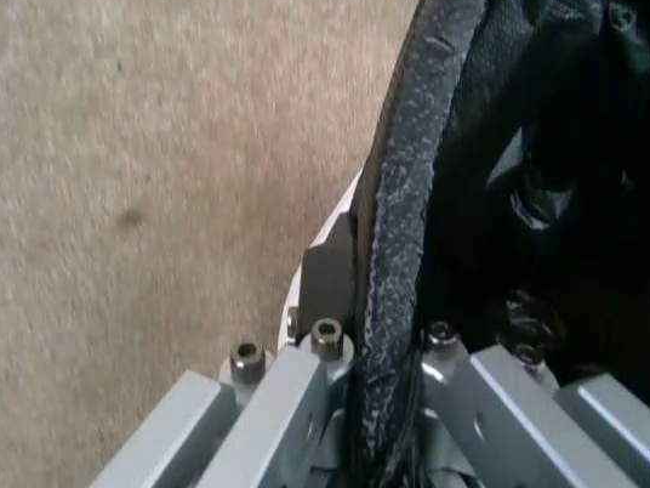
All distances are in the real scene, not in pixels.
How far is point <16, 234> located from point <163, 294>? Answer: 101 millimetres
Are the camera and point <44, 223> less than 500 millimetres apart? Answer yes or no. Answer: yes
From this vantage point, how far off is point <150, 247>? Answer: 306 millimetres
